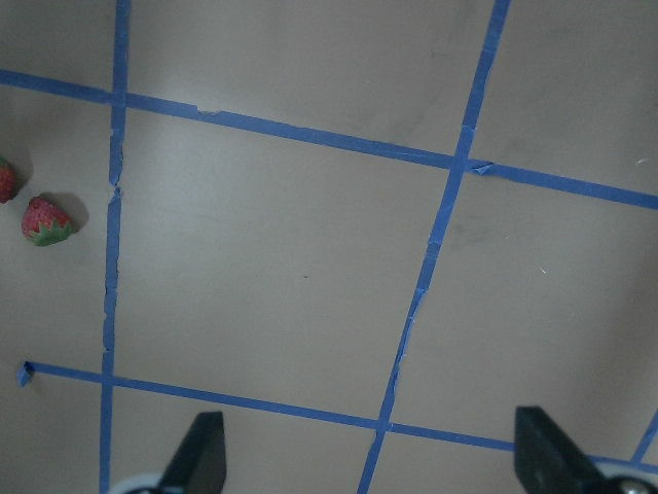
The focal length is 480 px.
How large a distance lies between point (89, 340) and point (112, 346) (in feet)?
0.062

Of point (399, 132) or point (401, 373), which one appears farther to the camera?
point (401, 373)

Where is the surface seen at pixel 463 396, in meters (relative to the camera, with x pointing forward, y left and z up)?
(0.411, -0.114, -0.127)

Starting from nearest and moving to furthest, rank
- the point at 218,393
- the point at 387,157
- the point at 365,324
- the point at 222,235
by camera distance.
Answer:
the point at 387,157, the point at 222,235, the point at 365,324, the point at 218,393

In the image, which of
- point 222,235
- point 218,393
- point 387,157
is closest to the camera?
point 387,157

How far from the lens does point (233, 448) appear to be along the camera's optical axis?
0.434 meters

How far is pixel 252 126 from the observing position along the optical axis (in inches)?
13.20

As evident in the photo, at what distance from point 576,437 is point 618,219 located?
0.663 feet

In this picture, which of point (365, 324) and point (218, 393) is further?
point (218, 393)

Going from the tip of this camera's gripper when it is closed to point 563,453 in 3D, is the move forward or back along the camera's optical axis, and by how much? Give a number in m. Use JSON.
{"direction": "back", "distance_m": 0.044}

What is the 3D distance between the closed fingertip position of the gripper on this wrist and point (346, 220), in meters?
0.213

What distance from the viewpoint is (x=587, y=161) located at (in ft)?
1.115

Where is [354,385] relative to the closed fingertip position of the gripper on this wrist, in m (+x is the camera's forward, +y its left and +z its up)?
(0.248, -0.008, -0.059)

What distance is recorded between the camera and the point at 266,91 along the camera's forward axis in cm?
32.7

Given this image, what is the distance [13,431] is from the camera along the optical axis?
432 millimetres

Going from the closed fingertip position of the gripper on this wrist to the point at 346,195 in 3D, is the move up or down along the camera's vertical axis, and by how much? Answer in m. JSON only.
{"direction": "up", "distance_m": 0.097}

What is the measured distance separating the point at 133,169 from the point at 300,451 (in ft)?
0.925

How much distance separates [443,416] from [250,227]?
0.235 metres

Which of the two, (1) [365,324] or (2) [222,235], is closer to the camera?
(2) [222,235]

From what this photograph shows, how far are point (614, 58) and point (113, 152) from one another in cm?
35.1

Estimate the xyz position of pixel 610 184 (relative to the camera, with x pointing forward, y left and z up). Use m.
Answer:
(0.345, -0.203, 0.046)

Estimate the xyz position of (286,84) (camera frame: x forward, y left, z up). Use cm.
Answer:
(32.6, 3.0, 11.2)

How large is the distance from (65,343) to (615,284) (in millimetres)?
448

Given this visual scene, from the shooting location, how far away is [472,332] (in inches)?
15.32

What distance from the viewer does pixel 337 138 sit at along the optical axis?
33.7cm

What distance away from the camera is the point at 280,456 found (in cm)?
43.6

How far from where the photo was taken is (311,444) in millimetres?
431
